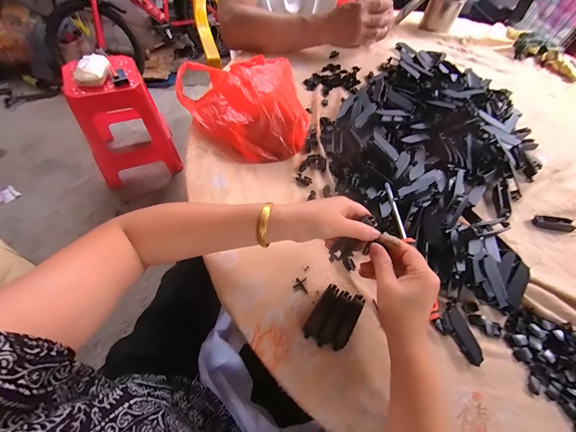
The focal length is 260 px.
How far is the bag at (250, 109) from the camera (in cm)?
50.2
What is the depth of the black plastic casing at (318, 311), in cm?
34.8
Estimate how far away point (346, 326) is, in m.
0.336
